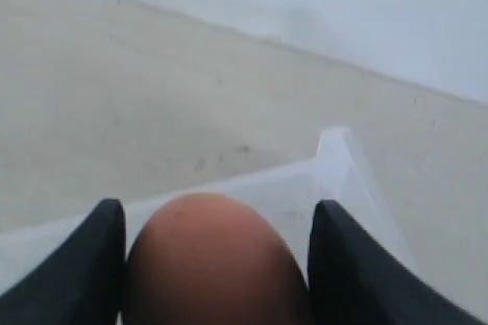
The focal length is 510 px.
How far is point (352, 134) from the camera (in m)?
0.431
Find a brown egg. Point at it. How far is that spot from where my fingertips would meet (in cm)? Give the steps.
Where the fingertips would meet: at (221, 236), depth ≈ 12.0 cm
Brown egg: at (217, 294), depth ≈ 9.1 cm
Forward = object depth - fingertip depth = 9.1 - 12.0 = -2.9 cm
Right of the fingertips ≈ -0.1 cm
Down from the fingertips ≈ 0.2 cm
Total distance = √(forward² + right² + down²) = √((-2.9)² + (-0.1)² + 0.2²) = 2.9 cm
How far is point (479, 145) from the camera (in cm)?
42.7
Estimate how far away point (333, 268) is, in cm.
10.1
